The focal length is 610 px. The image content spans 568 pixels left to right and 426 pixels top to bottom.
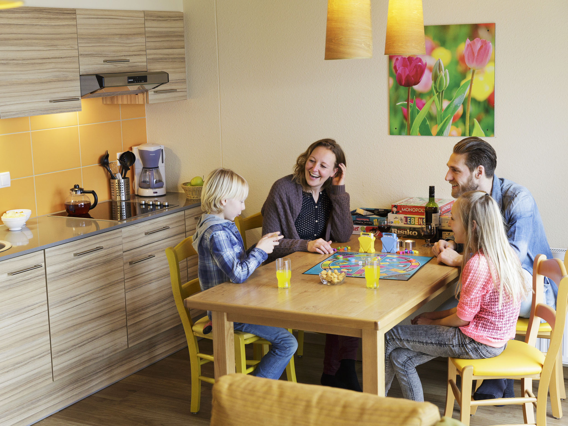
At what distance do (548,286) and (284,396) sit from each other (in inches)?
77.4

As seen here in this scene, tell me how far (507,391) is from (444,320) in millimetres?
817

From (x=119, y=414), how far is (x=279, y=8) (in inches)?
98.4

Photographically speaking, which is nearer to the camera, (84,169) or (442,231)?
(442,231)

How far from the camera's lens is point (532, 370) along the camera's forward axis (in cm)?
227

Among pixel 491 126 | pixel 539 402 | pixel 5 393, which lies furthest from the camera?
pixel 491 126

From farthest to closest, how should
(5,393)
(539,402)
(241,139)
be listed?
(241,139) → (5,393) → (539,402)

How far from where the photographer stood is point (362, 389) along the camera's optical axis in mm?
2988

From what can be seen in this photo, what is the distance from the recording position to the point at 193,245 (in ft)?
8.61

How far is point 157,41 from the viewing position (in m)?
3.84

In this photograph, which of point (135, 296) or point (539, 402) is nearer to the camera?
point (539, 402)

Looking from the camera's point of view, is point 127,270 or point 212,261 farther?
point 127,270

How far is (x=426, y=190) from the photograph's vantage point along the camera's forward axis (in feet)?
11.5

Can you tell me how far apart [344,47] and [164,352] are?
7.47 feet

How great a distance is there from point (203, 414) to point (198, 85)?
7.12 ft

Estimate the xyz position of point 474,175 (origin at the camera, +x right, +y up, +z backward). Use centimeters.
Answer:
(89, 17, -283)

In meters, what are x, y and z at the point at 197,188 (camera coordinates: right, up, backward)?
(-0.56, 0.16, -3.92)

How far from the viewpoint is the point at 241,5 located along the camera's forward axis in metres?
3.86

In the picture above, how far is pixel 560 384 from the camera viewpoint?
9.42 feet

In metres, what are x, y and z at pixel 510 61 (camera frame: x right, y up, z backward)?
(1.20, 0.80, -3.21)

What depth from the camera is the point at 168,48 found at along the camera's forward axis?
3936 mm

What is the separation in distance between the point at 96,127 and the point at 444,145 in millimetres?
2165

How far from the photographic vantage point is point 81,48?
3.30 metres
